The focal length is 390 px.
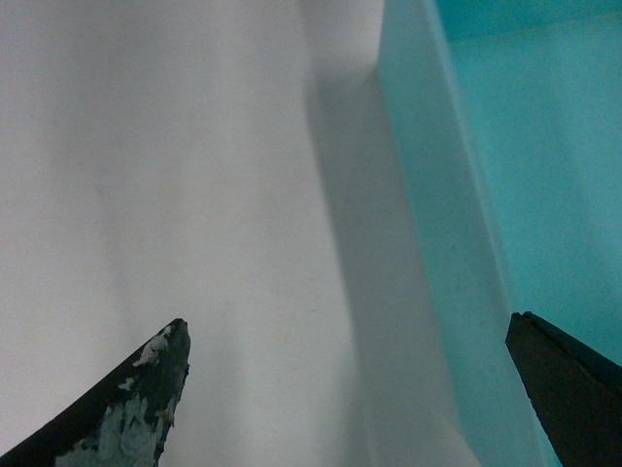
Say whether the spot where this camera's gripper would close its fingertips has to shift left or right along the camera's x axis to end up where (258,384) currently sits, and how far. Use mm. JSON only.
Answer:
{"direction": "left", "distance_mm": 39}

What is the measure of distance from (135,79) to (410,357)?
20.9 cm

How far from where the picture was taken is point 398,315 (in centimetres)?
20.0

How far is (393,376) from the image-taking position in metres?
0.20

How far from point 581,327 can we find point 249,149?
0.20 m

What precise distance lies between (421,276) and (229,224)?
0.336ft

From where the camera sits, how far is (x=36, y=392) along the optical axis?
0.592ft

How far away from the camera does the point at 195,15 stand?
220mm

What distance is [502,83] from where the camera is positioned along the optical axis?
0.22 meters

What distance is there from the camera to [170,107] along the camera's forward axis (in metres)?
0.21

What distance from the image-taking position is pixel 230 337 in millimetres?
194

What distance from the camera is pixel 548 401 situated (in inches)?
3.43

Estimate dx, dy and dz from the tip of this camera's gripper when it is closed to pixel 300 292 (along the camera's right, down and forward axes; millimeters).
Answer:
(-18, 3, 99)

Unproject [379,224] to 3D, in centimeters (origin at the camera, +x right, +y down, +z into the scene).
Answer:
(3.1, -1.0, 20.7)

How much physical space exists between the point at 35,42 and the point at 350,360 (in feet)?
0.78

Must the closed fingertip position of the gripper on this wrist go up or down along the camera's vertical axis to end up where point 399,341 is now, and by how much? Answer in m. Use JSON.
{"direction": "down", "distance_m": 0.028}

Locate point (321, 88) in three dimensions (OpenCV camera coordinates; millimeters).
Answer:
(1, -86, 219)

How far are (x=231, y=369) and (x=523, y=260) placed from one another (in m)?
0.16

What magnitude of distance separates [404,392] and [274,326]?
0.238 ft

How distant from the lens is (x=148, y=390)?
0.08 m

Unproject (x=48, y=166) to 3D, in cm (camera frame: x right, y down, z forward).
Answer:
(-14.1, -3.9, 20.2)

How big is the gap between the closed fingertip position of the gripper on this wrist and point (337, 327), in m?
0.10
